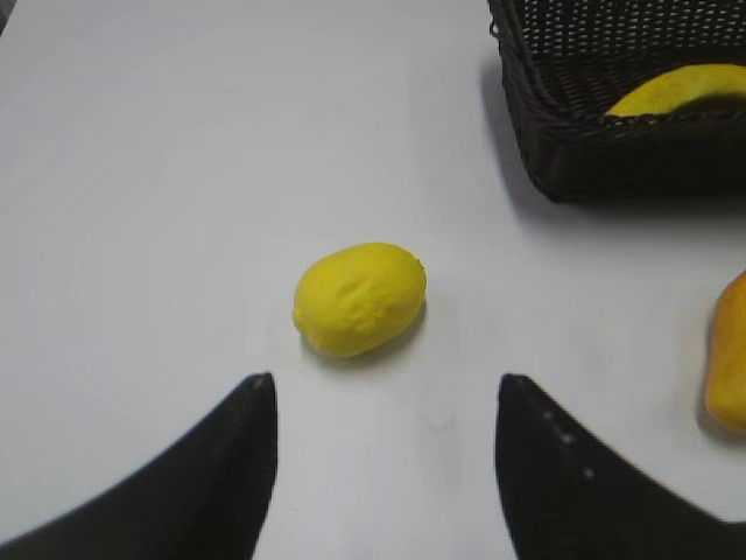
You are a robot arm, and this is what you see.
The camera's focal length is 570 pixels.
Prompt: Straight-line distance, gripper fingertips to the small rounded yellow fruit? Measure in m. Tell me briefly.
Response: 0.204 metres away.

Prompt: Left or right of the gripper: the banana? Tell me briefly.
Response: The banana? right.

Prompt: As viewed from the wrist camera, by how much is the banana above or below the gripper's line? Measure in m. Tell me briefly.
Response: Jog 0.044 metres up.

